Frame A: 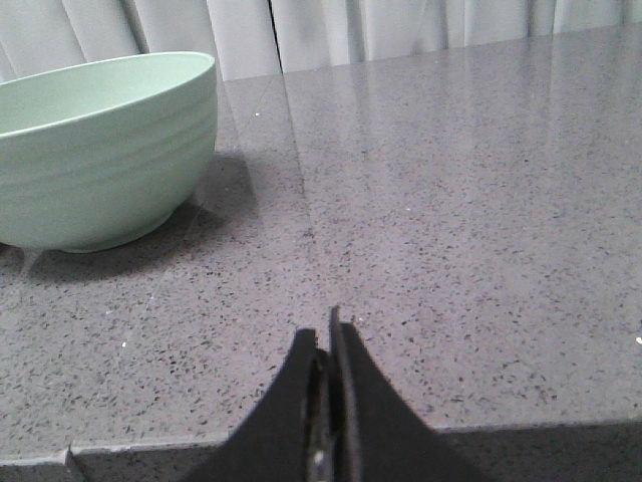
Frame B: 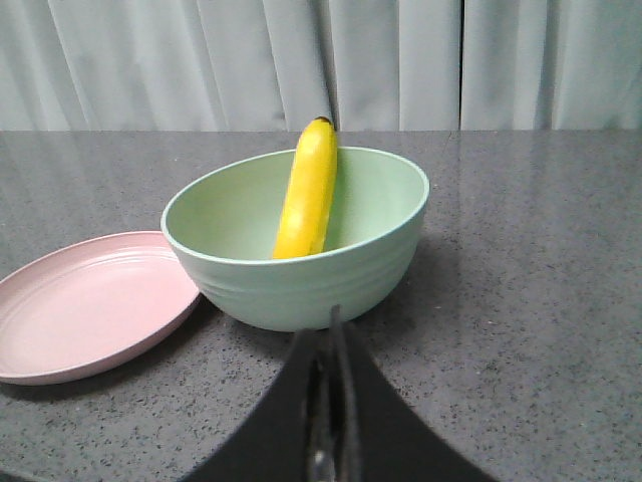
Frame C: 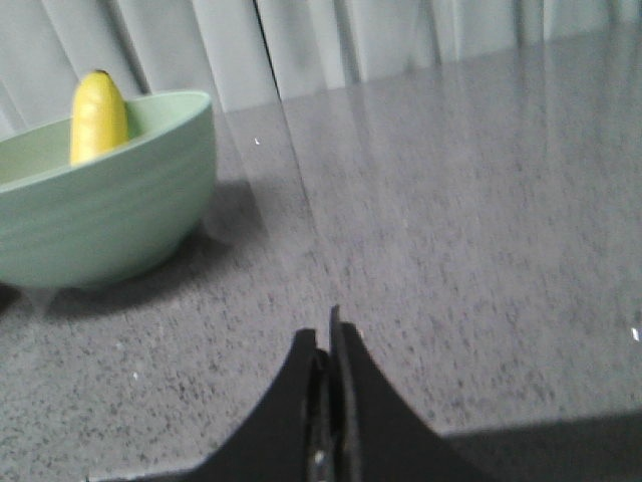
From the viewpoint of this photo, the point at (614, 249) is 251mm away.
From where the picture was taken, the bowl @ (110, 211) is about 276mm away.
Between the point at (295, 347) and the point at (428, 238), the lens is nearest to the point at (295, 347).
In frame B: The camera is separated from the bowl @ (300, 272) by 289mm.
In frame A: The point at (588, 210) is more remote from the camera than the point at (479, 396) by 100mm.
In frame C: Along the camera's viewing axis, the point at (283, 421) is 76mm out.
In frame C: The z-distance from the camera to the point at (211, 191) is 348mm.
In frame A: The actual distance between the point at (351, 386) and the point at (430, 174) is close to 293mm.
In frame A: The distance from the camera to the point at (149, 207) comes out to 299mm.
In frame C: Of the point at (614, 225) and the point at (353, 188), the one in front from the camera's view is the point at (614, 225).
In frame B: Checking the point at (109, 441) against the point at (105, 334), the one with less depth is the point at (109, 441).
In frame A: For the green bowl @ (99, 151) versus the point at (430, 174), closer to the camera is the green bowl @ (99, 151).
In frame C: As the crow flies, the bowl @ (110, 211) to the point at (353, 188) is 187mm.
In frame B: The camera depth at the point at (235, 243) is 440mm.
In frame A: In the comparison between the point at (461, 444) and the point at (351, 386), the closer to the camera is the point at (351, 386).
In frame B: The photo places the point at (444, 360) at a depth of 336mm.
